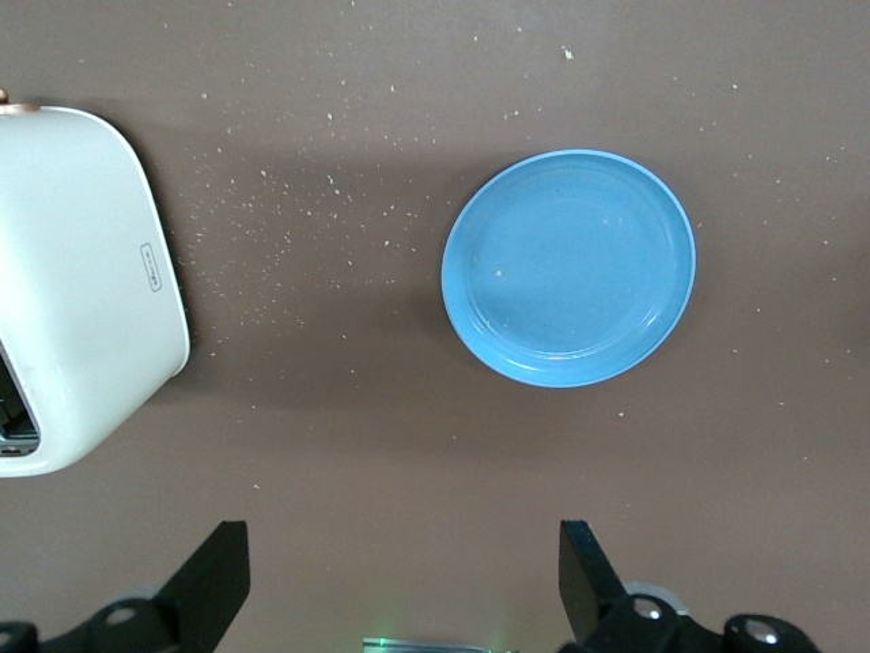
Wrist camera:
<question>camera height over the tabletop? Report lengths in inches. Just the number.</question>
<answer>16.6</answer>
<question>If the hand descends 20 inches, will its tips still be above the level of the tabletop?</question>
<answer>nope</answer>
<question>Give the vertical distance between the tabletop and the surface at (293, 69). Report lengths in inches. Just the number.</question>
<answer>0.0</answer>
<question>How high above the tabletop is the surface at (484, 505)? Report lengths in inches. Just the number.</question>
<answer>0.0</answer>
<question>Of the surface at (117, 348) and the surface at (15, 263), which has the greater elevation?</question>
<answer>surface at (15, 263)</answer>
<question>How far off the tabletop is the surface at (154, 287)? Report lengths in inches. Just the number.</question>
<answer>1.8</answer>
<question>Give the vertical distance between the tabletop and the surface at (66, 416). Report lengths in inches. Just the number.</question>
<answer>6.2</answer>
